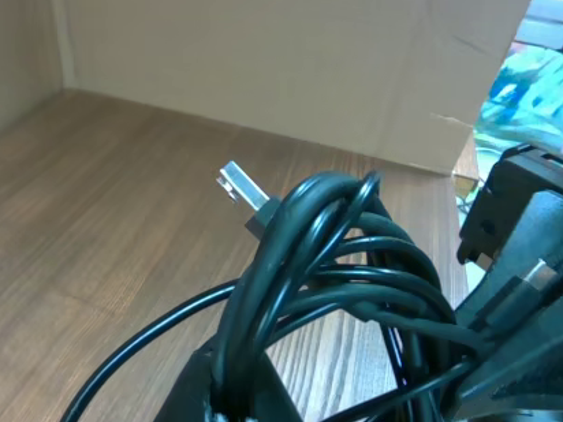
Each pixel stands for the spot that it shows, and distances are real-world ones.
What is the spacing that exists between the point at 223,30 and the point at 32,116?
394 millimetres

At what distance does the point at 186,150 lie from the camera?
776mm

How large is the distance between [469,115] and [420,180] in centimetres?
13.2

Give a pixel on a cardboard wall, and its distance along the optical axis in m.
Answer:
(273, 37), 0.760 m

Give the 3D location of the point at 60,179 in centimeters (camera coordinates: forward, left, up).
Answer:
(66.5, 34.9, 5.0)

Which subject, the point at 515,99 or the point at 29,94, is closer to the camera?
the point at 29,94

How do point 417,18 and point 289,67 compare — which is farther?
point 289,67

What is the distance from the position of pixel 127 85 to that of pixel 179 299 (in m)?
0.534

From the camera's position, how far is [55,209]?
0.613m

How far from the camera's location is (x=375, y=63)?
0.752 meters

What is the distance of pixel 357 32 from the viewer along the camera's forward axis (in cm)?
72.8

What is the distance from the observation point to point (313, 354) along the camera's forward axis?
50.4 cm

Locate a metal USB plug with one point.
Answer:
(241,185)

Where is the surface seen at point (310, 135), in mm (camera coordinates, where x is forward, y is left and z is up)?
(853, -53, 142)

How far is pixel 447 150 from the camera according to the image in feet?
2.678

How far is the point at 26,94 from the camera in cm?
79.2

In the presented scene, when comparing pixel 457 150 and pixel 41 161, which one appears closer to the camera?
pixel 41 161

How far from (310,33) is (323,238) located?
71.7cm

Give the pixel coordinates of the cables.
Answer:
[342, 276]

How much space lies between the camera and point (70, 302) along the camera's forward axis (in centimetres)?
49.9
